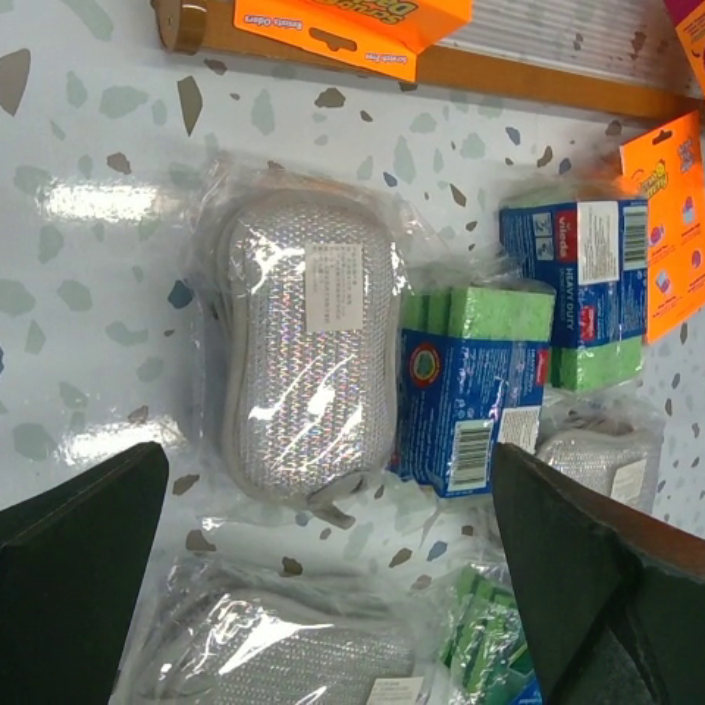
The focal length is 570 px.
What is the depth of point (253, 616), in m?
0.274
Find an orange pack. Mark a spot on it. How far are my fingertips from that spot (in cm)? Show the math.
Where the fingertips would meet: at (325, 452), depth ≈ 14.8 cm
Orange pack: at (663, 162), depth ≈ 41.3 cm
Forward = object depth − fingertip depth = 41.3 − 14.8 = 26.5 cm
Right of the fingertips ≈ 23.1 cm
Down from the fingertips ≈ -16.6 cm
Distance = √(forward² + right² + down²) = √(26.5² + 23.1² + (-16.6)²) = 38.9 cm
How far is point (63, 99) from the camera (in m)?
0.245
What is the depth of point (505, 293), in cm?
31.3
